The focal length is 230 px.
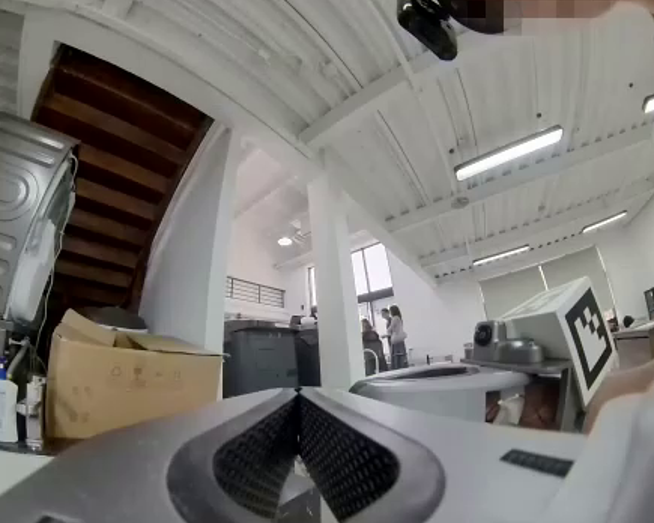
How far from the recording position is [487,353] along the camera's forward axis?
0.160m

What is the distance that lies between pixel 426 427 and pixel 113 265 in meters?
2.843

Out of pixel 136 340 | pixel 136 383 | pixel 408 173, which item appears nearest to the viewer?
pixel 136 383

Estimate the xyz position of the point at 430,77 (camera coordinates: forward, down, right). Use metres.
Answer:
(1.417, -1.390, 0.821)

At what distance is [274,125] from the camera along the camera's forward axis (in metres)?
1.601

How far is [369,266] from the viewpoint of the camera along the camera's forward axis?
562.3 centimetres

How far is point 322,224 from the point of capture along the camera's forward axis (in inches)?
75.38

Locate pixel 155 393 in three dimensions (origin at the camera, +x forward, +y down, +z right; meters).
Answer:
(0.501, 0.397, -0.503)

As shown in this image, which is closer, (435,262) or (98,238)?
(98,238)

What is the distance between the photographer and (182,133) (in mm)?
1478

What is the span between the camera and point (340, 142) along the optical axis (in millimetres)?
2133

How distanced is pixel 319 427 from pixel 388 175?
9.390 feet

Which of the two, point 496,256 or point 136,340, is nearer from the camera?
point 136,340

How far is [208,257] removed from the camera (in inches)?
43.62

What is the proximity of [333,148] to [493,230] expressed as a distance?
12.338 ft

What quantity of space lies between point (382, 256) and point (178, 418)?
5754 mm

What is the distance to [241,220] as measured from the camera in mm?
3668

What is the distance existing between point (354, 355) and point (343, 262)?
69.4 centimetres

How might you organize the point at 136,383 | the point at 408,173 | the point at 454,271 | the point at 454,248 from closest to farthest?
the point at 136,383
the point at 408,173
the point at 454,248
the point at 454,271

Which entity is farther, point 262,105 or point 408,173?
point 408,173

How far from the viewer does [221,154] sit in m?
1.494

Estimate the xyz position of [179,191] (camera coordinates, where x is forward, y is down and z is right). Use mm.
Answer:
(2014, -752, -1510)

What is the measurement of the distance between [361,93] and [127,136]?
1887mm
